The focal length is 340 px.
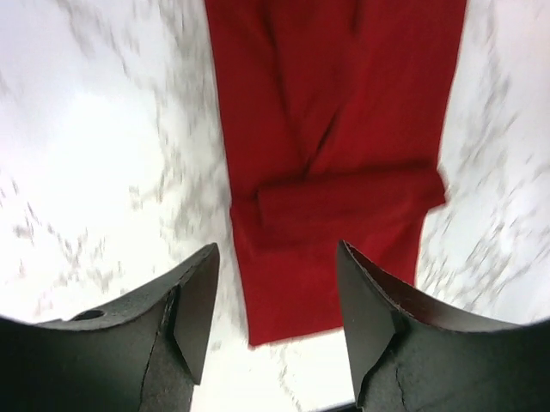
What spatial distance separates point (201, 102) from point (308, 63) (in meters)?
0.080

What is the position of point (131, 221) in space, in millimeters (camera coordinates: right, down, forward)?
(-113, 10, 256)

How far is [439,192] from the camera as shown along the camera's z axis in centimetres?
27.7

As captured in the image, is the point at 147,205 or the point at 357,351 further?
the point at 147,205

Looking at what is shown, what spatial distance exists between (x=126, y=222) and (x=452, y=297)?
374mm

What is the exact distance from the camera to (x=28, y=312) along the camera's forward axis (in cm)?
25.9

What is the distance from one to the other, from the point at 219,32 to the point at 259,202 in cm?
11.9

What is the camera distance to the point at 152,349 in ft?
0.242

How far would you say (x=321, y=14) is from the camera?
218 millimetres

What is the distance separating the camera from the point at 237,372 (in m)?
0.350

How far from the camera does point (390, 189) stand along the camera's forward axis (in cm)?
27.7

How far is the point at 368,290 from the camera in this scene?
0.090 metres

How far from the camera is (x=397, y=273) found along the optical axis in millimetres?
334

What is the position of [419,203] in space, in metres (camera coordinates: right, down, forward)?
(0.117, -0.003, 0.281)

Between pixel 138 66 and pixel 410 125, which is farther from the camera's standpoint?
pixel 410 125

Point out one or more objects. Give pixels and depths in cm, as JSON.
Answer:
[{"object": "cloth", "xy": [335, 129], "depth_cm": 25.4}]

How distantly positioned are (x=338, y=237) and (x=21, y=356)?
25.0 centimetres

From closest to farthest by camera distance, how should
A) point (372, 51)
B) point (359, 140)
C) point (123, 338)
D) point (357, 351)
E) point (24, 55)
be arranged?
point (123, 338) < point (357, 351) < point (24, 55) < point (372, 51) < point (359, 140)
